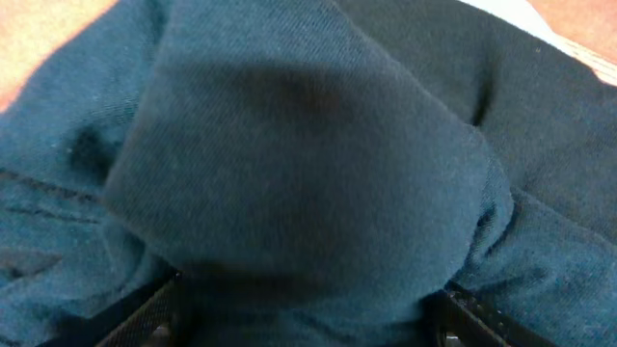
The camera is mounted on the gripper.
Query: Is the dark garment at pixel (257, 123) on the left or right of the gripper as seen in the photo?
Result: left
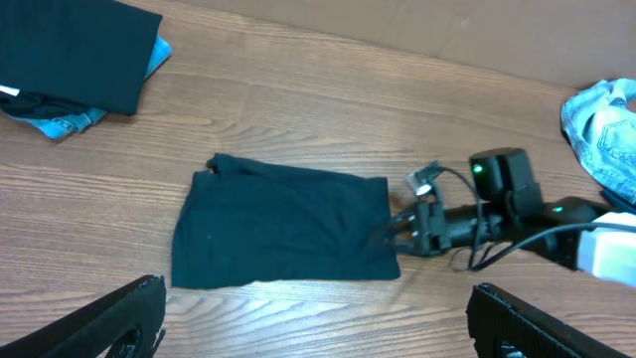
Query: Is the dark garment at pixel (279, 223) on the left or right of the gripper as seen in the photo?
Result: left
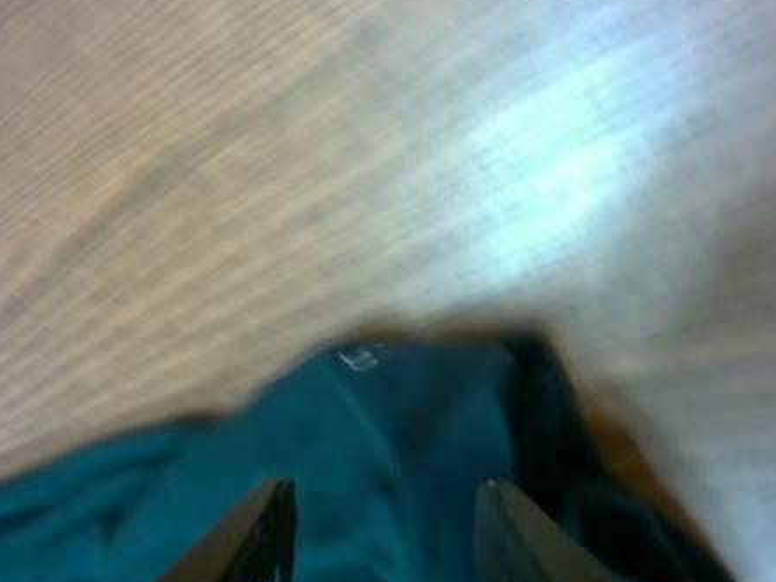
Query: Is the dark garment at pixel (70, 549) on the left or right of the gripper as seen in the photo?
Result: left
